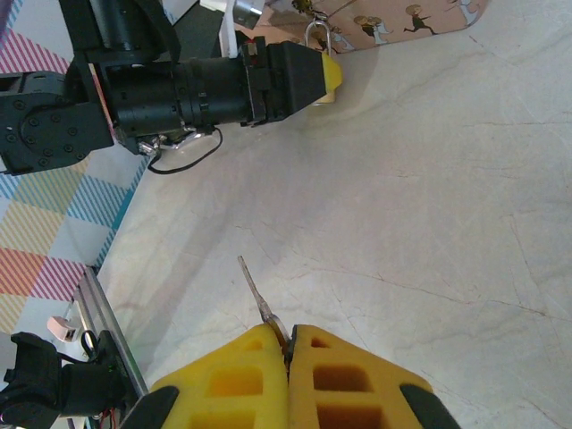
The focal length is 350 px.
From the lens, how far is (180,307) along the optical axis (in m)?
0.431

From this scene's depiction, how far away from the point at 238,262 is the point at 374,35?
10.14 inches

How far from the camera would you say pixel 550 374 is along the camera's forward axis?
0.576ft

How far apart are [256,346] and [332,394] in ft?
0.082

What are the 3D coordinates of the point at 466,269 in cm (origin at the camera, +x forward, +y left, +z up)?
(21.8, -11.5, -3.4)

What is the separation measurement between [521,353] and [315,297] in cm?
14.6

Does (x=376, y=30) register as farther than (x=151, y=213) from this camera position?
No

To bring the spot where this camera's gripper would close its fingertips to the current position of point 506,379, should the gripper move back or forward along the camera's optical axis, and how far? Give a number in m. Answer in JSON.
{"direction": "forward", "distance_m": 0.094}

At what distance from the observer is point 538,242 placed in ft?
0.641

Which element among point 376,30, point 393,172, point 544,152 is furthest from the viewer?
point 376,30

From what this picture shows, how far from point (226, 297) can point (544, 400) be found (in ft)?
0.904

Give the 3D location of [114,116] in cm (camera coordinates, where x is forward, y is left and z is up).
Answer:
(25.4, 12.2, 7.2)

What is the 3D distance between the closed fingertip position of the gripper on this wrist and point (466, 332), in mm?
161

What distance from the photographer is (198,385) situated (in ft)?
0.209

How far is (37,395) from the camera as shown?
0.380m

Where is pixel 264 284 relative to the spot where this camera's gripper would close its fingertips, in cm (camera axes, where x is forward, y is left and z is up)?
(24.7, 1.8, -3.1)

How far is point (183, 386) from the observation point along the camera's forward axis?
0.207ft

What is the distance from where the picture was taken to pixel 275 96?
0.945 ft

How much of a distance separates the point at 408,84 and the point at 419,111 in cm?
3.1

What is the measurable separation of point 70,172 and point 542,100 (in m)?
0.706

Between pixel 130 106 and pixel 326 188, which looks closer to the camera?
pixel 130 106

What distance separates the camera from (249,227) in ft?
1.253

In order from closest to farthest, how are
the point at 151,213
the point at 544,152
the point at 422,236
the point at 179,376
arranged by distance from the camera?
the point at 179,376, the point at 544,152, the point at 422,236, the point at 151,213

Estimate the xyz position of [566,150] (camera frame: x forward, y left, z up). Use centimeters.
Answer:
(20.0, -16.4, 3.7)

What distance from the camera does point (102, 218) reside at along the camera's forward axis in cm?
71.1

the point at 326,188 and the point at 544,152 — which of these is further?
the point at 326,188

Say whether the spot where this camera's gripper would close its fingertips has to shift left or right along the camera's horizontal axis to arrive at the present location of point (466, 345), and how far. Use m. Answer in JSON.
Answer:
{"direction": "right", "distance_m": 0.107}
